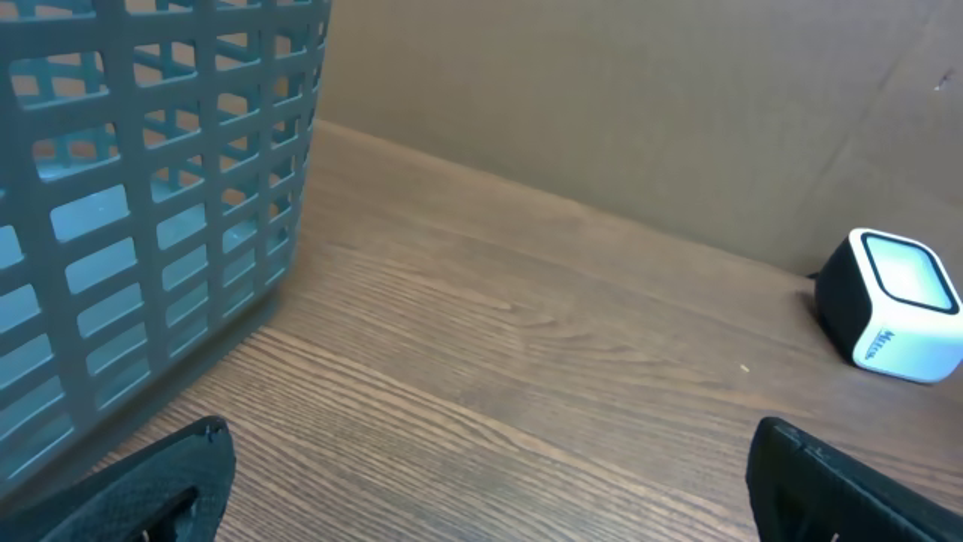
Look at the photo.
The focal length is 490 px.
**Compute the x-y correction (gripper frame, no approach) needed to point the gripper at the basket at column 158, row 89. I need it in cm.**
11.5 to the left, then 5.5 up

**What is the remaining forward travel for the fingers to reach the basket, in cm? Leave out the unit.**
11.2

